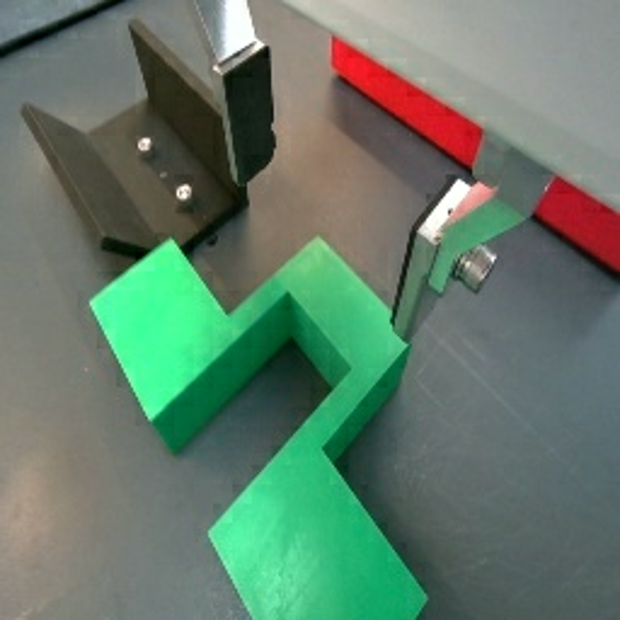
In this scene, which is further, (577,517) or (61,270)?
(61,270)

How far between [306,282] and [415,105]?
5.81 inches

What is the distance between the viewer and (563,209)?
0.212 m

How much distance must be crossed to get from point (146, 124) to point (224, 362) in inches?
7.04

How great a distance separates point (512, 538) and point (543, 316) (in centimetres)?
9.2

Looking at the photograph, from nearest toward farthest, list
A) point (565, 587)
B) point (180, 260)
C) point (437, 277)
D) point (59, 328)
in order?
point (437, 277) → point (565, 587) → point (180, 260) → point (59, 328)

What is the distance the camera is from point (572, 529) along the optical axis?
0.153 meters

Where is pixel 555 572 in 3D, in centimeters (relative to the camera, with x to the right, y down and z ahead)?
(9.9, 7.8, 14.7)

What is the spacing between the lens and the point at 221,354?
0.161 meters

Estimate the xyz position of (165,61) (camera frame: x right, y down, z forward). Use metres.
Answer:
(-0.084, -0.114, 0.230)

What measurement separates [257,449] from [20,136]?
0.265 metres

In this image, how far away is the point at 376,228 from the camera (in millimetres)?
230

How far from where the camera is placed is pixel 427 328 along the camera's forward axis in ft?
0.649

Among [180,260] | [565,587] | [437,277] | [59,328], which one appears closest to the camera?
[437,277]

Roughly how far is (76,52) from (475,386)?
382 millimetres

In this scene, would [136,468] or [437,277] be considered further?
[136,468]

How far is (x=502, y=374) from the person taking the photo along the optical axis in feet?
0.606

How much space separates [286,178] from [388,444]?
147mm

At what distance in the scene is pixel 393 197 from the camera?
241 mm

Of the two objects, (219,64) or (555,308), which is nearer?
(219,64)

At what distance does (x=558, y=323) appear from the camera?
0.197 meters

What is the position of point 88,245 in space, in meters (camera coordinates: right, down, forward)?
(-0.132, -0.029, 0.231)

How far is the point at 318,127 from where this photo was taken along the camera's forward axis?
0.276 meters
